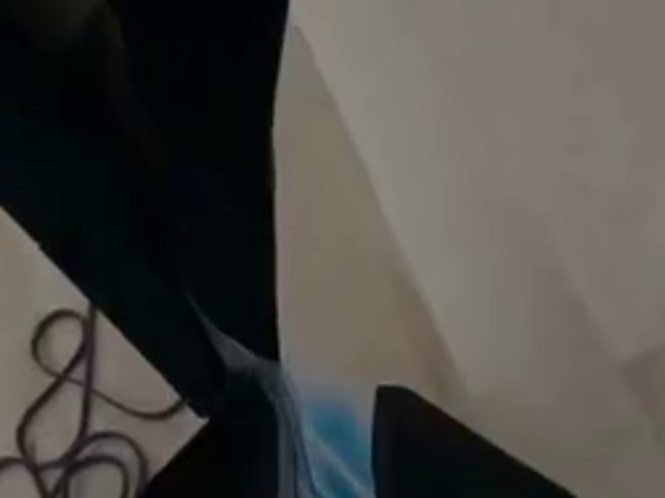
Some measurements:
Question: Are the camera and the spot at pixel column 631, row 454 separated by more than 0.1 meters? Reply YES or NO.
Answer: YES

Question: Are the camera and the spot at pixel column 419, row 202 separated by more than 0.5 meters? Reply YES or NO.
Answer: NO

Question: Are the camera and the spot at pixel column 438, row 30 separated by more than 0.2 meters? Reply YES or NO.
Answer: YES

